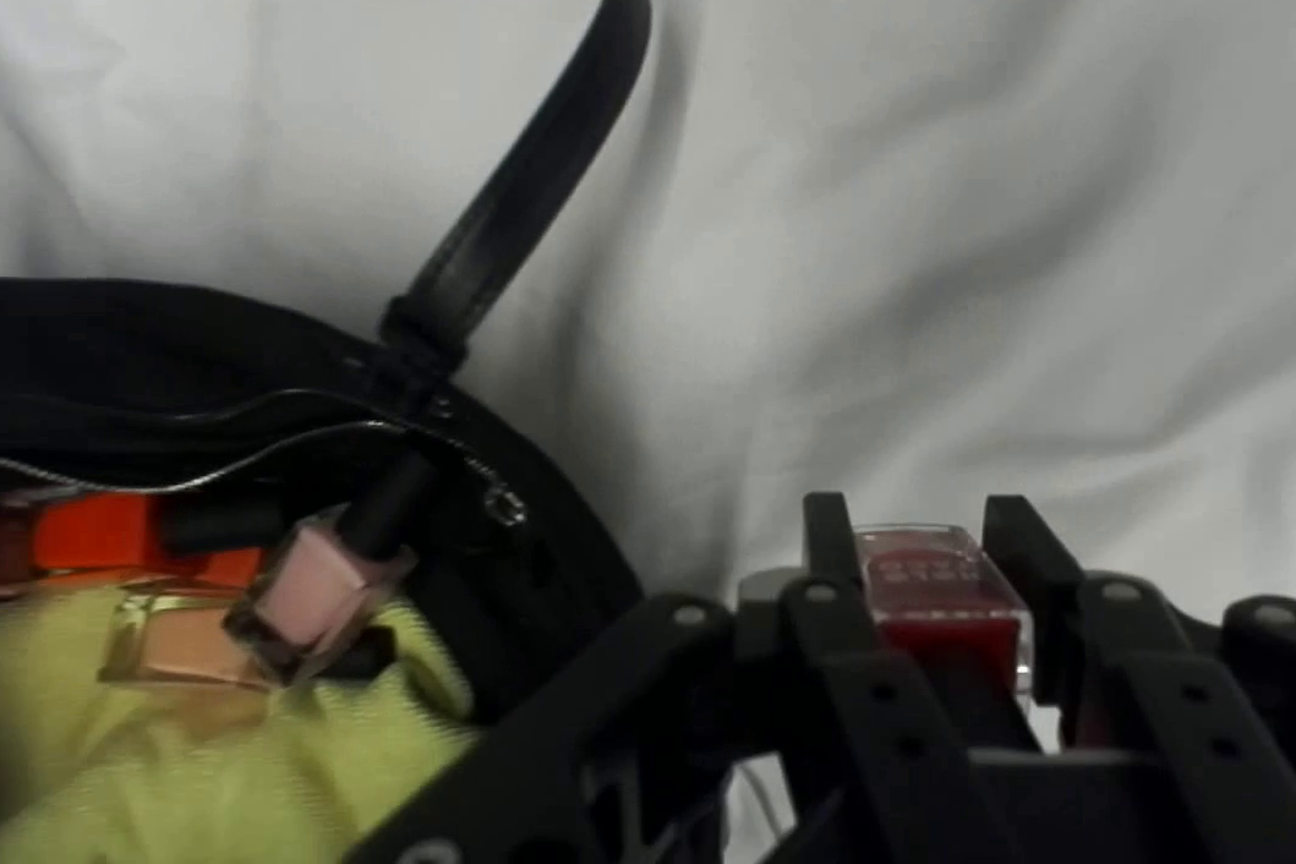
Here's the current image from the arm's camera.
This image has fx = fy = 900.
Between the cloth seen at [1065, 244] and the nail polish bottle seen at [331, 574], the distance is 227 mm.
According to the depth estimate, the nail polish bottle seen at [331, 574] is 240 mm from the camera.
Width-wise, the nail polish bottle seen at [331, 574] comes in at 31 mm.
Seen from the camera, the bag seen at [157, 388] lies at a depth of 216 mm.
